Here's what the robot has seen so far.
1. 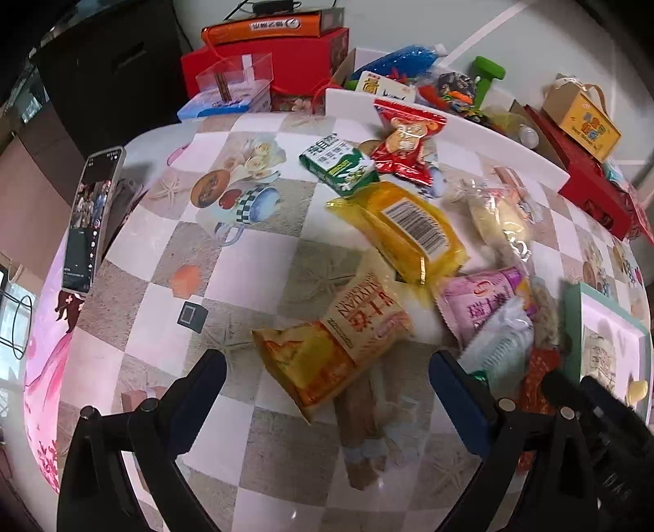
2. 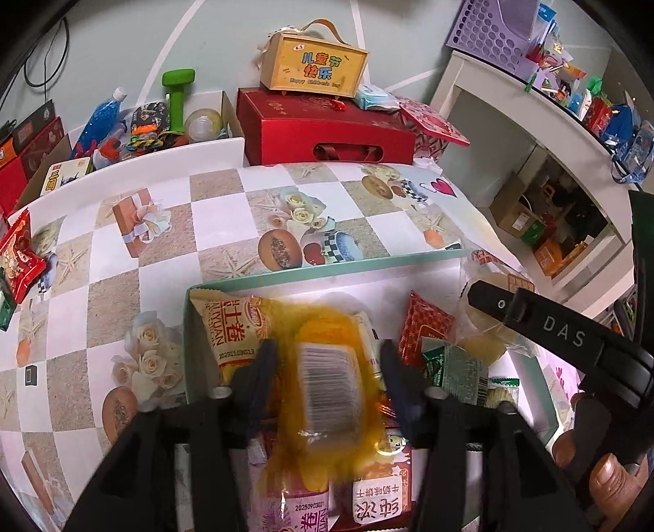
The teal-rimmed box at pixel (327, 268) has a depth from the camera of 19.8 centimeters.
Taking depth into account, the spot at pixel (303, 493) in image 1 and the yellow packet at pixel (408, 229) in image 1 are 19.5 centimeters apart.
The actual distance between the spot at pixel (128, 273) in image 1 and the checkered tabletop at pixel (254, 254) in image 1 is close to 12.4 centimeters.
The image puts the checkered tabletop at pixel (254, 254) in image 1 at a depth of 19.7 centimeters.
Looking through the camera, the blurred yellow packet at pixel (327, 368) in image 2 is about 11.3 centimeters away.
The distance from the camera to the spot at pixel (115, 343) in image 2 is 14.5 centimeters.
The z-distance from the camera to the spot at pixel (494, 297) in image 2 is 12.8 centimeters.
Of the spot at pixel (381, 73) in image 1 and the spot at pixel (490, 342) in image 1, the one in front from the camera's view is the spot at pixel (490, 342) in image 1.
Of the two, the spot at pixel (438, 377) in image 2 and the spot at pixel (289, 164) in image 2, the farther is the spot at pixel (289, 164) in image 2.
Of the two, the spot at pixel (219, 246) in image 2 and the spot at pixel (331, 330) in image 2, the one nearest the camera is the spot at pixel (331, 330) in image 2.
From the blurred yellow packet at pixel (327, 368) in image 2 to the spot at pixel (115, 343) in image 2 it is 17.4 centimeters.
